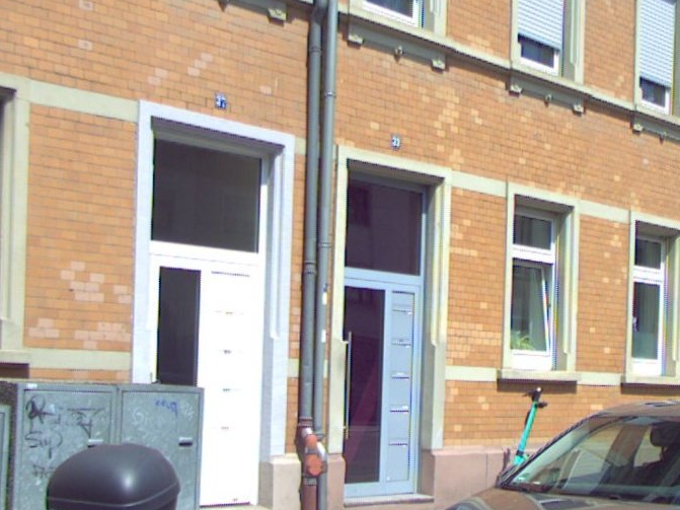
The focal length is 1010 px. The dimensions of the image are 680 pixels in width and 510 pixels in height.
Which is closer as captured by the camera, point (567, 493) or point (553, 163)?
point (567, 493)

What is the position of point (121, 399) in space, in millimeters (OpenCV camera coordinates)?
(-1538, 979, 6929)

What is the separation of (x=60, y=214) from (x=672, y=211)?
871cm

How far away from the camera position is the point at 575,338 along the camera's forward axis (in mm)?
11990

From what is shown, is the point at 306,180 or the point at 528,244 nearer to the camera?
the point at 306,180

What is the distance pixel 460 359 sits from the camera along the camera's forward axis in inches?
420

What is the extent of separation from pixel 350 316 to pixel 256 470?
2.96 metres

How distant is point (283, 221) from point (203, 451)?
8.26 feet

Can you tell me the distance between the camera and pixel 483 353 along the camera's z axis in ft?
35.8

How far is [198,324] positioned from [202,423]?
83 cm

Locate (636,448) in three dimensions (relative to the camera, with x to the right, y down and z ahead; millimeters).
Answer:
(1894, 1194, 6449)

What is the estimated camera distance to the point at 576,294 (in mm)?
11997

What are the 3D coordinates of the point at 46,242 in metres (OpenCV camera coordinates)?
(-2.27, -0.09, 7.69)

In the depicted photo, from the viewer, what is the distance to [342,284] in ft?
31.4

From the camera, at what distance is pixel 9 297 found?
24.5 ft

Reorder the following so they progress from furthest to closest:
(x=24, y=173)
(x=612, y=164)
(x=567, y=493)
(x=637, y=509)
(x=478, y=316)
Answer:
(x=612, y=164) → (x=478, y=316) → (x=24, y=173) → (x=567, y=493) → (x=637, y=509)

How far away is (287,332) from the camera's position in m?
9.12

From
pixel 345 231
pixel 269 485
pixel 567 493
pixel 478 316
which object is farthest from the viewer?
pixel 345 231

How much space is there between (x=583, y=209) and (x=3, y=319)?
23.8 feet

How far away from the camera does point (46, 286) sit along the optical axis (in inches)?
302

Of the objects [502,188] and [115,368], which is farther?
[502,188]

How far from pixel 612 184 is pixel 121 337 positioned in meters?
6.99

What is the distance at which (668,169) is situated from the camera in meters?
13.5
